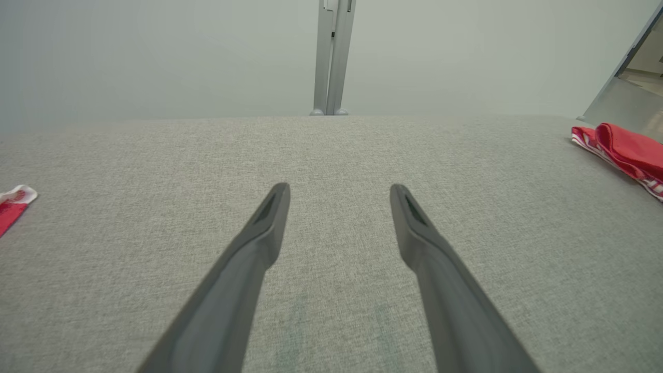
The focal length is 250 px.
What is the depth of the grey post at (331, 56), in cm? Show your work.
True span: about 7.6 cm
Opposite edges: (316, 56), (347, 58)
Apparent span = sqrt((347 - 316)^2 + (58 - 56)^2) = 31 px
Distance from the camera = focal length * true span / apparent span = 250 * 7.6 / 31 = 61.3 cm
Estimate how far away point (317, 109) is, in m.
0.67
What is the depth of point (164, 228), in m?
0.18
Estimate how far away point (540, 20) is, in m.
0.65
